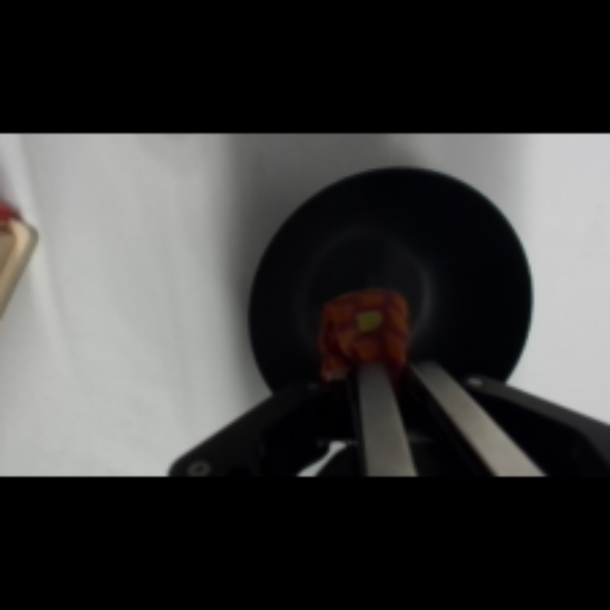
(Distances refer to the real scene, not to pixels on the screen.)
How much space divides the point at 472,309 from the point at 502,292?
2.4 centimetres

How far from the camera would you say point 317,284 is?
24.6 centimetres

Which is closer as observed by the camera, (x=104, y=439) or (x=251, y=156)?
(x=251, y=156)

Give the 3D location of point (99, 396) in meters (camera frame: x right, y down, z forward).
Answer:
(-0.162, 0.068, 0.258)

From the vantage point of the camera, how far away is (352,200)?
208mm

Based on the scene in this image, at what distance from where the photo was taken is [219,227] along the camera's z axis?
239 mm

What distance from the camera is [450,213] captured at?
208 mm

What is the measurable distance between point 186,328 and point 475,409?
0.704 ft

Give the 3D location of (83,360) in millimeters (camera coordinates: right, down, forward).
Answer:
(-171, 40, 252)

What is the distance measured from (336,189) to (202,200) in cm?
10.7

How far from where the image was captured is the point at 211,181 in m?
0.233

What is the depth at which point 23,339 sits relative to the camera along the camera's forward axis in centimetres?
24.5

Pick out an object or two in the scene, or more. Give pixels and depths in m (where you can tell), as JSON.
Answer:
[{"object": "red ball", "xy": [363, 330]}, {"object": "black bowl", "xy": [450, 232], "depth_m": 0.221}]

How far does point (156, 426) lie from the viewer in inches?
10.49

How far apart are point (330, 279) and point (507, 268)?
117 millimetres

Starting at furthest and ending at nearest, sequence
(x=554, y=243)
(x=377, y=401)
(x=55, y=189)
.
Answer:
(x=554, y=243), (x=55, y=189), (x=377, y=401)

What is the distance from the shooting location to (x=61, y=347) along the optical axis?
24.9cm

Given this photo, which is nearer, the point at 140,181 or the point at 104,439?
the point at 140,181
